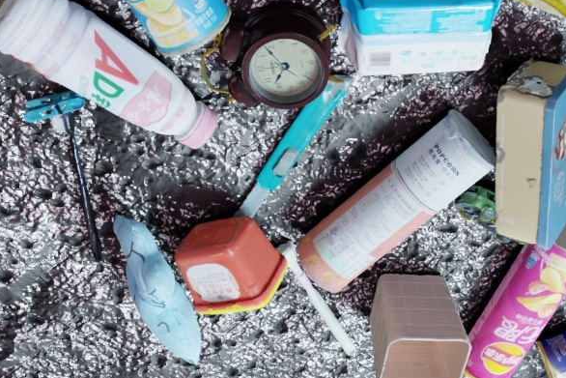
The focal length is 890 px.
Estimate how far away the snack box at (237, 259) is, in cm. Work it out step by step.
Edge pixels: (175, 263), (286, 263)
Real size across the line of sight ~ 11.2 cm
Size in the image = 286 - 175 = 111 px
Distance = focal length * real size / size in the image = 890 * 11.2 / 111 = 89.8 cm
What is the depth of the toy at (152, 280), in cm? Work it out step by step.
Edge pixels: (114, 218), (198, 363)
Real size across the line of sight ~ 16.8 cm
Size in the image = sqrt((198 - 114)**2 + (363 - 218)**2) = 168 px
Distance = focal length * real size / size in the image = 890 * 16.8 / 168 = 89.0 cm
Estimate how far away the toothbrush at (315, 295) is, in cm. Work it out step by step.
Edge pixels: (284, 244), (351, 356)
Real size across the line of sight ~ 14.5 cm
Size in the image = sqrt((351 - 284)**2 + (356 - 244)**2) = 131 px
Distance = focal length * real size / size in the image = 890 * 14.5 / 131 = 98.5 cm
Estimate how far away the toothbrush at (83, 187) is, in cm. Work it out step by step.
Edge pixels: (61, 114), (95, 259)
Real size across the line of sight ~ 14.3 cm
Size in the image = sqrt((95 - 61)**2 + (259 - 114)**2) = 149 px
Distance = focal length * real size / size in the image = 890 * 14.3 / 149 = 85.4 cm
